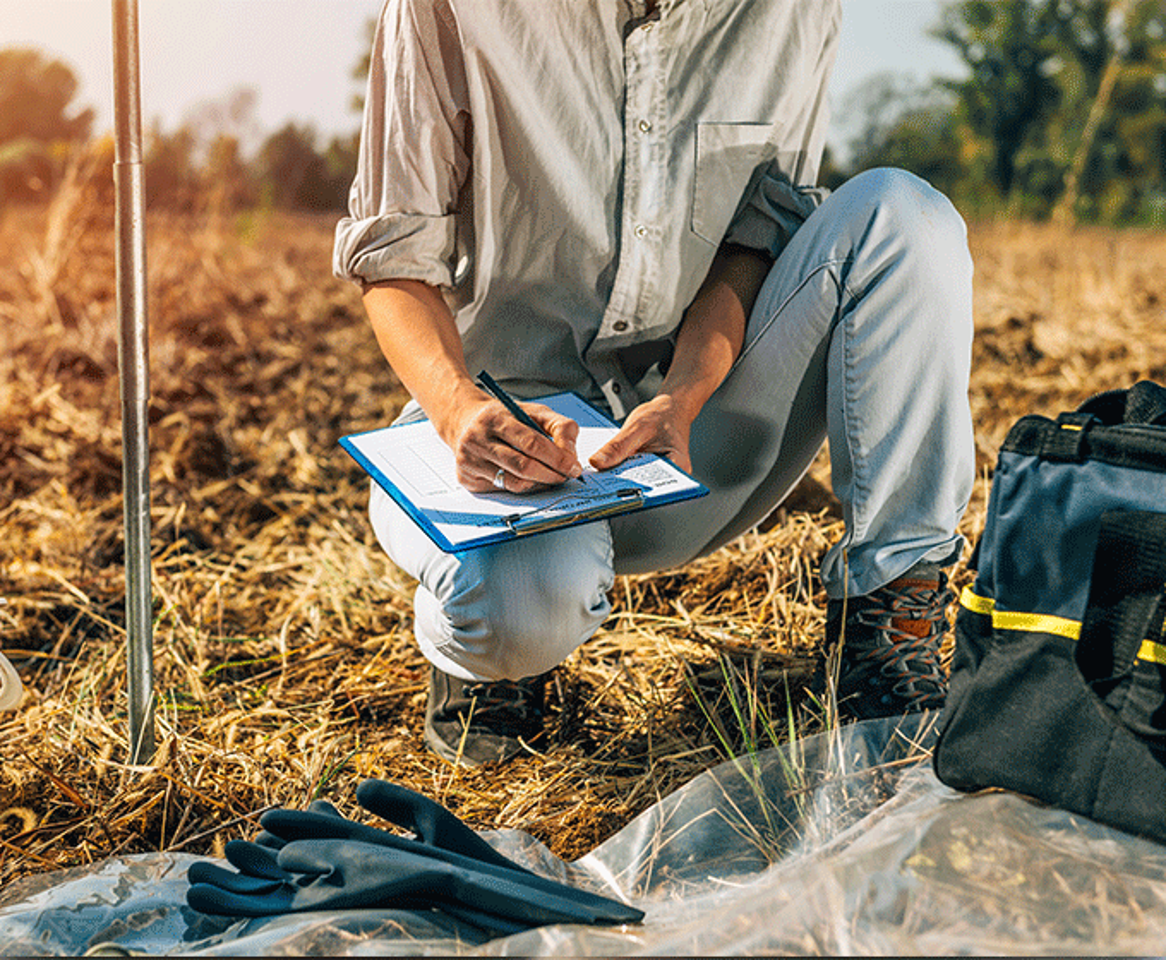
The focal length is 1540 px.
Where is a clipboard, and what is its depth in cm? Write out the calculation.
Pixel: (511, 513)
Edge pixels: (340, 444), (707, 489)
Apparent size = sqrt((707 - 340)^2 + (489 - 444)^2) = 370 px
Physical size ≈ 31.5 cm
Depth = focal length * physical size / apparent size = 1540 * 31.5 / 370 = 131.1 cm
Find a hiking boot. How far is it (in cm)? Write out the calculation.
Pixel: (890, 648)
Edge pixels: (866, 719), (916, 576)
Apparent size = sqrt((916 - 866)^2 + (719 - 576)^2) = 151 px
Physical size ≈ 13.8 cm
Depth = focal length * physical size / apparent size = 1540 * 13.8 / 151 = 140.7 cm
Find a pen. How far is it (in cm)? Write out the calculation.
Pixel: (513, 408)
Edge pixels: (480, 372), (585, 482)
Apparent size = sqrt((585 - 480)^2 + (482 - 372)^2) = 152 px
Physical size ≈ 13.5 cm
Depth = focal length * physical size / apparent size = 1540 * 13.5 / 152 = 136.8 cm
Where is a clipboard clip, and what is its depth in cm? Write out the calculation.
Pixel: (576, 515)
Edge pixels: (508, 528), (642, 498)
Apparent size = sqrt((642 - 508)^2 + (528 - 498)^2) = 137 px
Physical size ≈ 11.3 cm
Depth = focal length * physical size / apparent size = 1540 * 11.3 / 137 = 127.0 cm
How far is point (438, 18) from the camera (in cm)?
141.9
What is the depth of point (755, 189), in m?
1.56
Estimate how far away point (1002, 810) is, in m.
1.11
